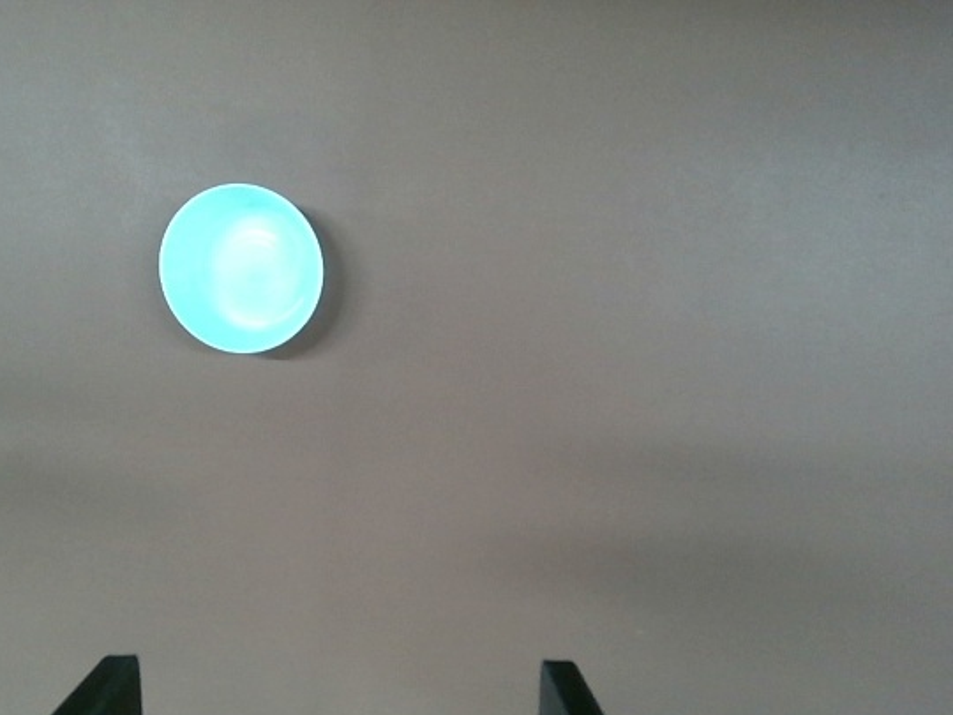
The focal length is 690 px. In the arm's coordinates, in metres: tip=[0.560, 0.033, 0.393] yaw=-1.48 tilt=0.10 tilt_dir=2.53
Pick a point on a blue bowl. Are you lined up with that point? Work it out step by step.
Blue bowl: pixel (242, 270)
Where the gripper would land: (404, 408)
Offset right in the picture: about -0.125 m
Offset up in the picture: about 0.110 m
Picture right, in the arm's axes = (cos(yaw), sin(yaw)) = (cos(-1.48), sin(-1.48)) = (0.091, -0.996)
Picture up, in the arm's axes = (-sin(yaw), cos(yaw)) = (0.996, 0.091)
Move = offset right * picture right + offset up * picture up = -0.125 * (0.091, -0.996) + 0.110 * (0.996, 0.091) = (0.098, 0.135) m
Goal = tip + move = (0.560, 0.033) + (0.098, 0.135) = (0.658, 0.168) m
Distance to move = sqrt(0.098^2 + 0.135^2) = 0.167 m
Lined up (within 0.02 m)? 0.167 >= 0.02, so no
